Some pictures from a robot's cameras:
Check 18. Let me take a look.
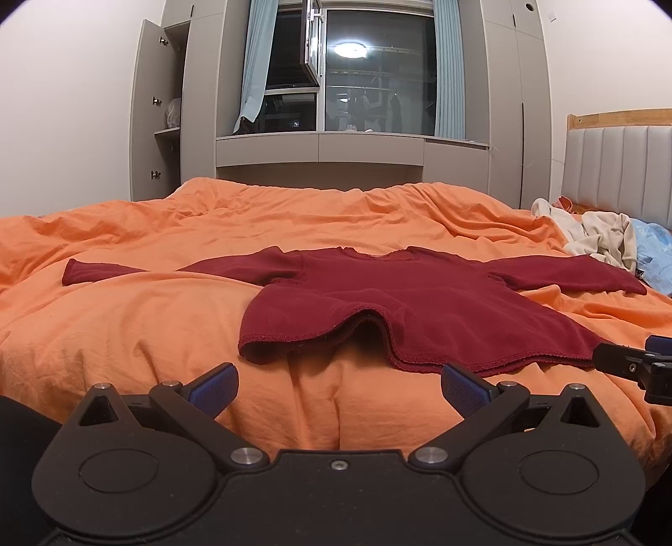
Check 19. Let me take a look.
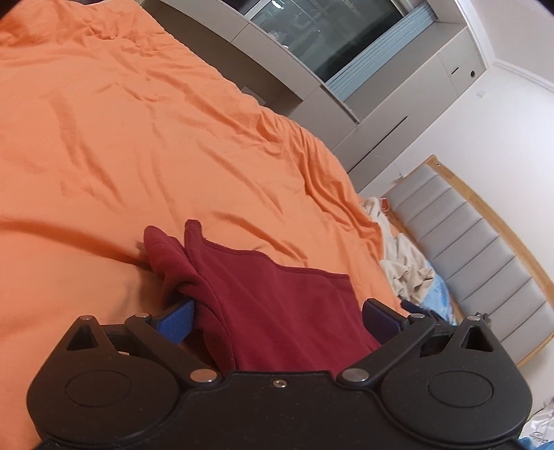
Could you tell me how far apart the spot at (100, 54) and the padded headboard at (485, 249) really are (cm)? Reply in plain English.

In the real scene, the spot at (100, 54) and the padded headboard at (485, 249) are separated by 182.8 cm, point to point.

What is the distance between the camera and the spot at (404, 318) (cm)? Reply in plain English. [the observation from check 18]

The distance between the lens and the spot at (404, 318) is 26.2 cm.

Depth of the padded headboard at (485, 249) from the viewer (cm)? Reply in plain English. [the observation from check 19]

The padded headboard at (485, 249) has a depth from the camera of 109.5 cm.

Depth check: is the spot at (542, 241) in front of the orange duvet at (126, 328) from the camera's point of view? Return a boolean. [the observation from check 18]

false

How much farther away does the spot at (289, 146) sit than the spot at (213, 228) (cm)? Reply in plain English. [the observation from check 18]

Behind the spot at (213, 228), at a greater camera distance, sits the spot at (289, 146), by 89.6 cm.

